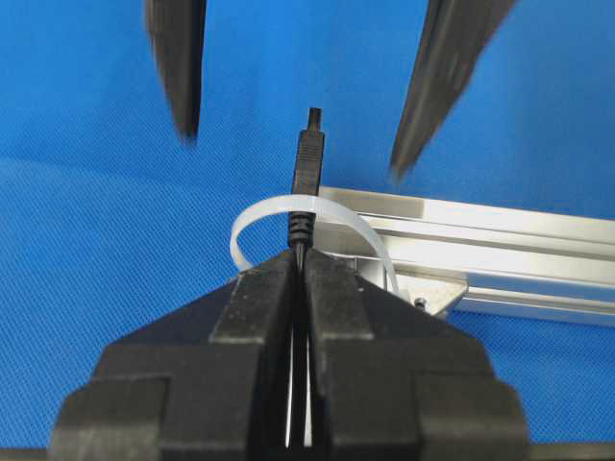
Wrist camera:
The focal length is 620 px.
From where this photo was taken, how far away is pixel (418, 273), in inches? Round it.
8 inches
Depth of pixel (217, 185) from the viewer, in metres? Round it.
0.25 metres
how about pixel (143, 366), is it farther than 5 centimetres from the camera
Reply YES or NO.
YES
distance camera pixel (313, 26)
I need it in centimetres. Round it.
32 centimetres
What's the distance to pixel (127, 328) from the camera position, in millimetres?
215 millimetres
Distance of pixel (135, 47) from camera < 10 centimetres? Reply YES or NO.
NO
